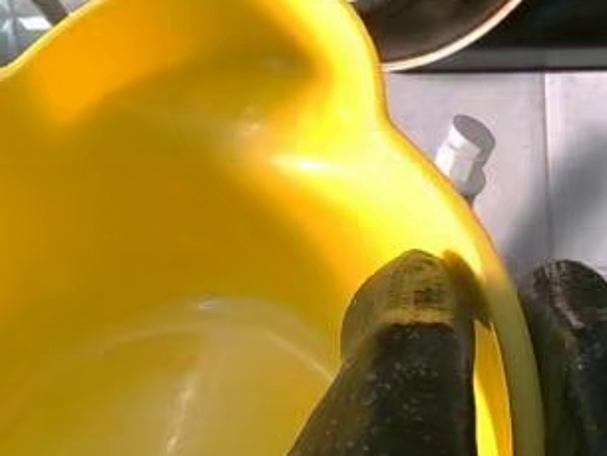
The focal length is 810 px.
Question: How far is the spot at (494, 321) from me, looking through this camera (metres)?
Answer: Approximately 0.083m

Question: The spot at (297, 315) — depth (metres)?
Answer: Approximately 0.149m

Question: Which is closer: the spot at (518, 425), the spot at (341, 102)?
Answer: The spot at (518, 425)

Question: Report the depth value at the spot at (414, 325). [metres]
Answer: Approximately 0.076m

Question: Is the spot at (217, 233) less than 0.3m from the camera?
Answer: Yep

